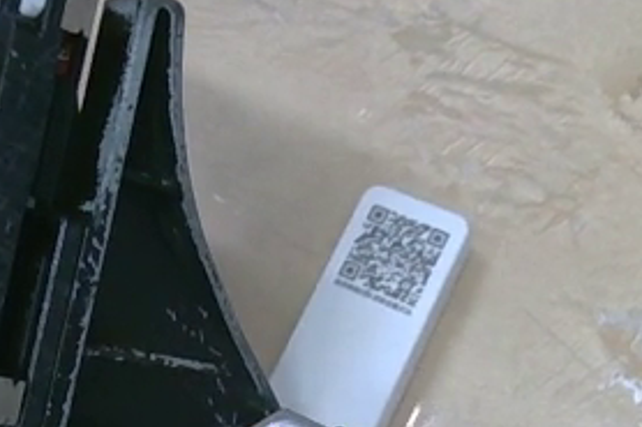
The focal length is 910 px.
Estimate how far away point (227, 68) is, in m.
0.331
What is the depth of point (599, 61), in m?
0.299
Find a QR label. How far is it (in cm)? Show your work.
Location: (396, 255)
Edge pixels: (375, 299), (410, 218)
Size in pixels = √((410 − 375)² + (299 − 218)²) = 88 px
True size ≈ 2.7 cm
Distance = focal length × true size / size in pixels = 910 × 2.7 / 88 = 27.9 cm
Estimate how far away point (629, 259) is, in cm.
27.7
